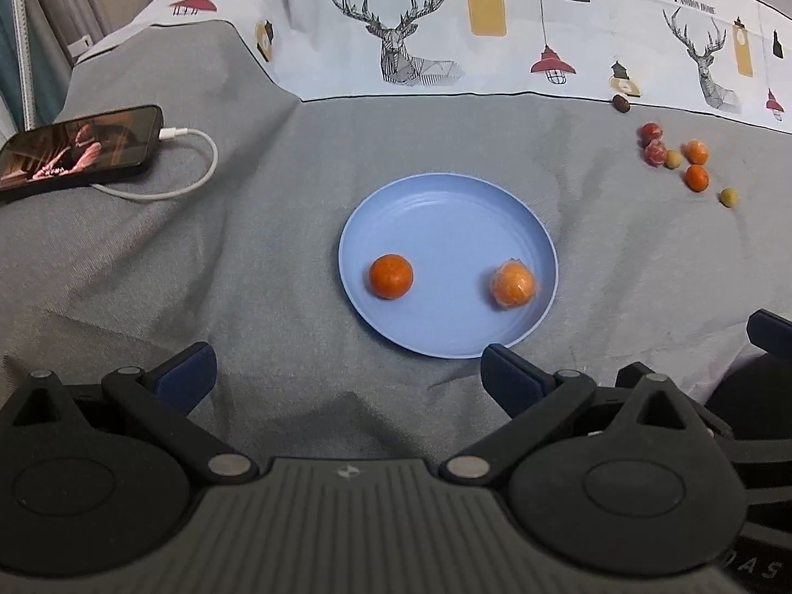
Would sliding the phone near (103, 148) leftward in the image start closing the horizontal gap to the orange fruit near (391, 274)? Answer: no
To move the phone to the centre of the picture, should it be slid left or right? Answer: right
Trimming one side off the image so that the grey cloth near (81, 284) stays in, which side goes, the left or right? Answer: right
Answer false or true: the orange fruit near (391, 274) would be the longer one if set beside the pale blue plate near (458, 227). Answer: false
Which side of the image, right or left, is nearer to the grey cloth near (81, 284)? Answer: left
